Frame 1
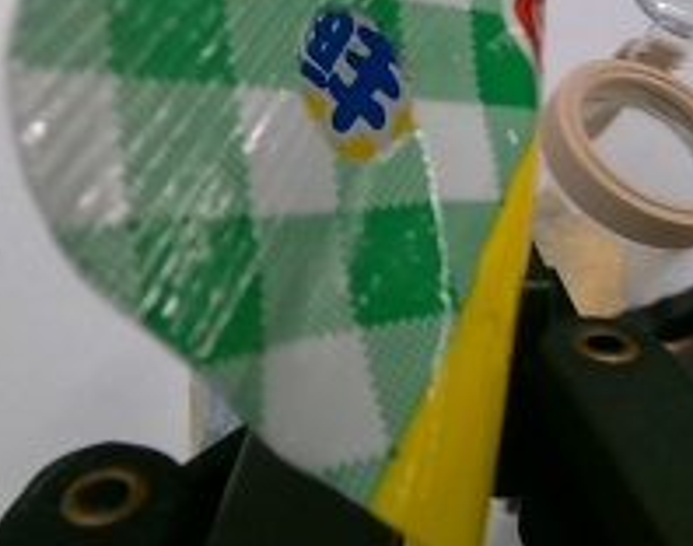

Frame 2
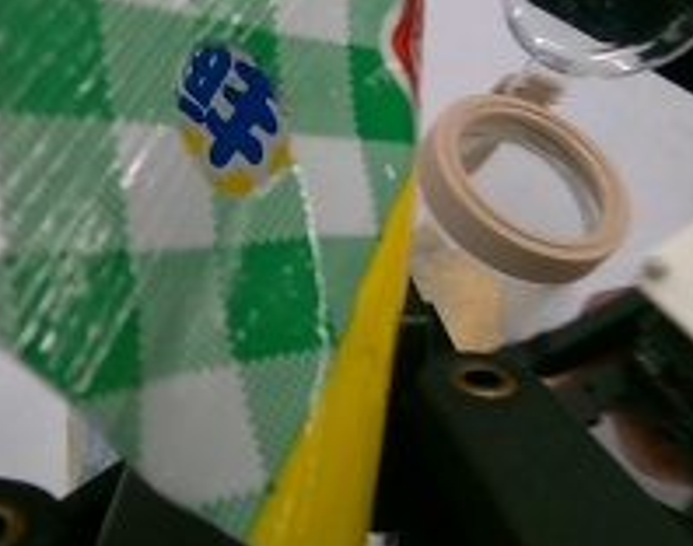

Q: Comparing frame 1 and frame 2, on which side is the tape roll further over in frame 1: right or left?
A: Right
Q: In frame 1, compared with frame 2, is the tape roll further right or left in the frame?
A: Right
